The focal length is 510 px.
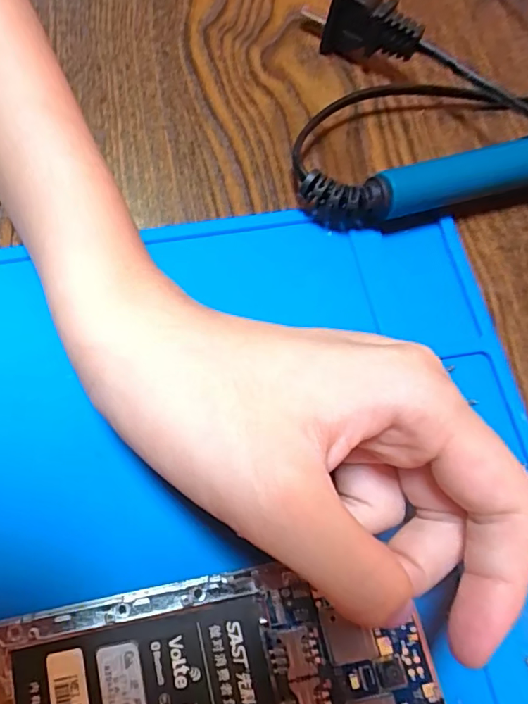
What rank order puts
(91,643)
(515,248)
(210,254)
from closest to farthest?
(91,643) < (210,254) < (515,248)

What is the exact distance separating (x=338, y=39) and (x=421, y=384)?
0.591ft

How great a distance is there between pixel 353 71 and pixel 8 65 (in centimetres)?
15.8

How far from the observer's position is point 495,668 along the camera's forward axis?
0.165 metres

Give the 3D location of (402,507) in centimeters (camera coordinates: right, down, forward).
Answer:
(3.8, 4.6, 15.4)

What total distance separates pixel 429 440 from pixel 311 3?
21.7 cm

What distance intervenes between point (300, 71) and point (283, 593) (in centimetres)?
21.6

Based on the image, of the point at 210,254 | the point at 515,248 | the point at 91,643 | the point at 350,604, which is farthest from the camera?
the point at 515,248

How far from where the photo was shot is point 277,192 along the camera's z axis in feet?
0.716

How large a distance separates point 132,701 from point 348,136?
0.748ft

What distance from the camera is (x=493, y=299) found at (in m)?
0.219

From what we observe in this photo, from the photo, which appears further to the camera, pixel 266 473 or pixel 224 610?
pixel 224 610

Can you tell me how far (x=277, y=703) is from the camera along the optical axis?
0.468 ft

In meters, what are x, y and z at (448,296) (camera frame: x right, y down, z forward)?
(0.067, -0.020, 0.216)

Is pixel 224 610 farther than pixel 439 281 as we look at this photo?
No

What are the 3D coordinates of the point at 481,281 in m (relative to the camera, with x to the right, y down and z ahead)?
(0.080, -0.025, 0.220)

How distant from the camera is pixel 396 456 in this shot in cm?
13.4

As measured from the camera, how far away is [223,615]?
0.490 ft

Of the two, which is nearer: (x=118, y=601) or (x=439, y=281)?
(x=118, y=601)

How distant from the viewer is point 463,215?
0.756 ft

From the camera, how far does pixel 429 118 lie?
251 mm

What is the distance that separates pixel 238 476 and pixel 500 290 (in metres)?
0.153

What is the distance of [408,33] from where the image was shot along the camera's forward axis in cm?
23.3
